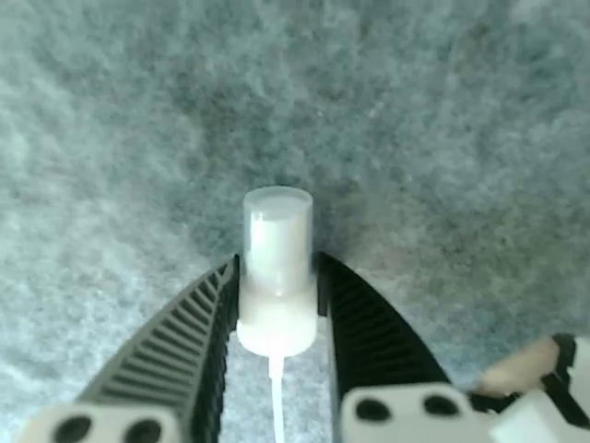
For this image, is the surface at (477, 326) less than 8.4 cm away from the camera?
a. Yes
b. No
b.

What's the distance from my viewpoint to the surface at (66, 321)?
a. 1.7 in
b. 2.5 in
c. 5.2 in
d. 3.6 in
c.

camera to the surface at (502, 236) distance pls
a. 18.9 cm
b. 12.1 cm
b.

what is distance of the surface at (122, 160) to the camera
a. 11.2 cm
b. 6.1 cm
a.

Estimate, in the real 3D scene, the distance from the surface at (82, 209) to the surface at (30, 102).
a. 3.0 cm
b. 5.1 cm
a.

